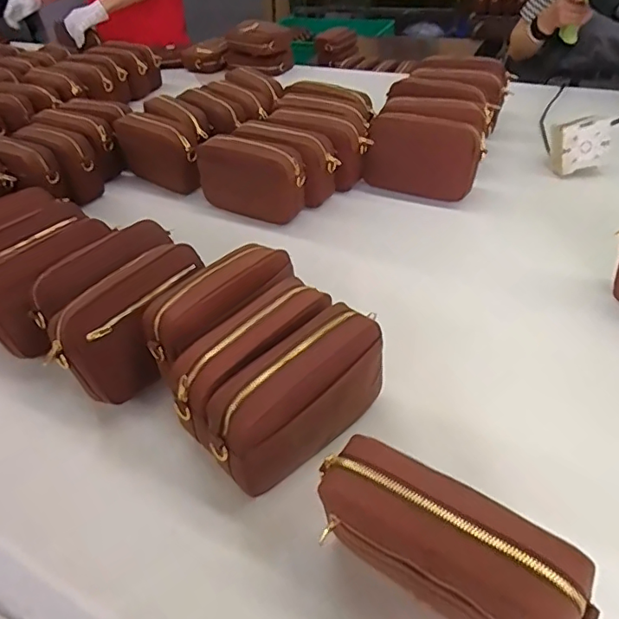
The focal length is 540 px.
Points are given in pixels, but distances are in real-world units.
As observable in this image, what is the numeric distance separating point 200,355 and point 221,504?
0.479ft

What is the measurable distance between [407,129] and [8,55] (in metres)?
1.147

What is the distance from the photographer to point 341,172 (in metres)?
0.923

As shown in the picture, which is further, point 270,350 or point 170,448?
point 170,448

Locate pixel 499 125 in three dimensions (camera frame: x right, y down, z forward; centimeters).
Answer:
(38.3, -37.1, 107.5)

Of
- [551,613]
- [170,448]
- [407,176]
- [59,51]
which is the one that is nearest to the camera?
[551,613]

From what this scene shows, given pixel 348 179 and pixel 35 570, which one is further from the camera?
pixel 348 179

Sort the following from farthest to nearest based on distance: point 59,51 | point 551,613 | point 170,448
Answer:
point 59,51 > point 170,448 > point 551,613

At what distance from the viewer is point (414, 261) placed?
77.7 cm

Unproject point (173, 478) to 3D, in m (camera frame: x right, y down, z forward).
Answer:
(-0.136, 0.168, 0.540)

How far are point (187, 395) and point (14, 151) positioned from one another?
2.161 feet

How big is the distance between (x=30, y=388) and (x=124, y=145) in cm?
52.4

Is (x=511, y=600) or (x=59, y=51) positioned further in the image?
(x=59, y=51)

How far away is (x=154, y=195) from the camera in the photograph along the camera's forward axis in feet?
3.250

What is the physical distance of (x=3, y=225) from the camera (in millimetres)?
726

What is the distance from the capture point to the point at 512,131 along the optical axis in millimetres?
1068

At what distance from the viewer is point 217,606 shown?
0.472 metres

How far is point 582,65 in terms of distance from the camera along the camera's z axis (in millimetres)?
1263

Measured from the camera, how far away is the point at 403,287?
29.34 inches

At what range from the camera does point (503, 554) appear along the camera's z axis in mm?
361

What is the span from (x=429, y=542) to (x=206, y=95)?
88.9 cm

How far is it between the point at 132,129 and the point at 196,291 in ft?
1.762

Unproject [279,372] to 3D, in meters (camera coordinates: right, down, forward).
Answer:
(-0.027, 0.056, 0.482)
